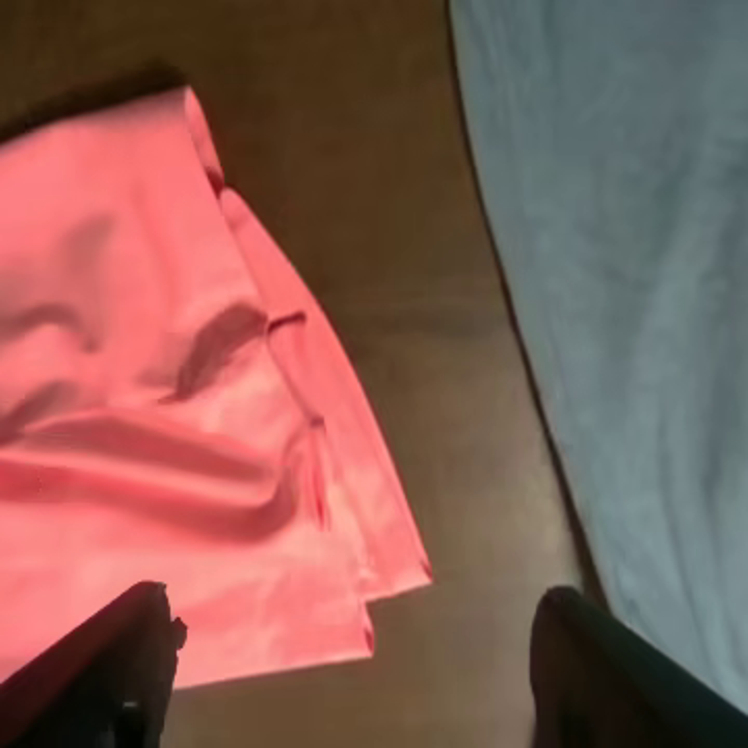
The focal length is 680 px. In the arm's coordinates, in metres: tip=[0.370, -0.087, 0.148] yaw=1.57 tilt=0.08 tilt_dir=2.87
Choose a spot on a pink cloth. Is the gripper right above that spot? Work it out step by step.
Pink cloth: at (32, 414)
Where the gripper would land: (345, 317)
Gap right in the picture ≈ -0.117 m
Gap up in the picture ≈ -0.037 m
Picture right, in the arm's axes = (cos(yaw), sin(yaw)) = (cos(1.57), sin(1.57)) = (0.001, 1.000)
Picture up, in the arm's axes = (-sin(yaw), cos(yaw)) = (-1.000, 0.001)
Move = gap right · picture right + gap up · picture up = -0.117 · (0.001, 1.000) + (-0.037) · (-1.000, 0.001) = (0.037, -0.117) m
Target = tip + move = (0.370, -0.087) + (0.037, -0.117) = (0.407, -0.204) m
Length of the move = √(0.037² + (-0.117)²) = 0.123 m
Lined up (within 0.02 m)? 0.123 ≥ 0.02, so no
